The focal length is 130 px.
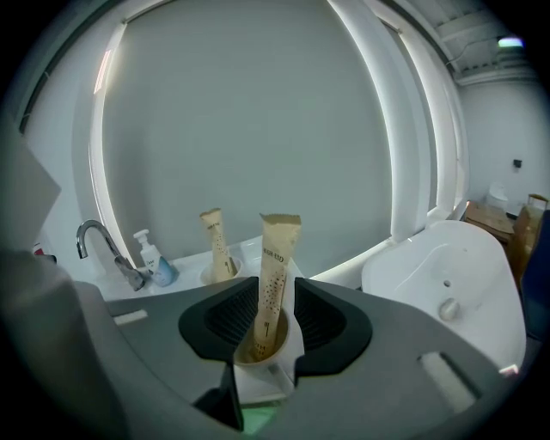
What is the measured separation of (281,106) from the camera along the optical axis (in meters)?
0.425

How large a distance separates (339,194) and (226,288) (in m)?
0.628

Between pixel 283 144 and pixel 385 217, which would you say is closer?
pixel 283 144

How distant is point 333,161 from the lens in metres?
0.533

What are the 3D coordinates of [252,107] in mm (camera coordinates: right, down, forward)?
(-90, -408, 406)

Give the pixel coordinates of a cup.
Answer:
(262, 379)

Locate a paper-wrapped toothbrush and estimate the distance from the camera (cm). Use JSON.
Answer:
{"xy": [277, 259], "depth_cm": 10.6}

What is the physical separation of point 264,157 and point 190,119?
32.4cm

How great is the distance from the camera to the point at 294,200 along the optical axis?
53.9 cm

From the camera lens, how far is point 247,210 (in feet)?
1.663

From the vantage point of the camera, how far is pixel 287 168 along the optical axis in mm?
497

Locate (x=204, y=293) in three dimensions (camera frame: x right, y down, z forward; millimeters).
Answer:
(-42, 46, 64)

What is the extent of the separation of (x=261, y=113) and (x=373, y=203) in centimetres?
73.8

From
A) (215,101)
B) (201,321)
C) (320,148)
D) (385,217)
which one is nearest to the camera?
(201,321)

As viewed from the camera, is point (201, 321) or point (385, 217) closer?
point (201, 321)

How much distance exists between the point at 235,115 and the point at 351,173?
57.6cm

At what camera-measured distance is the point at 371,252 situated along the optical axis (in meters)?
0.717

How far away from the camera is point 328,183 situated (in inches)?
21.83

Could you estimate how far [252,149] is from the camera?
0.450m
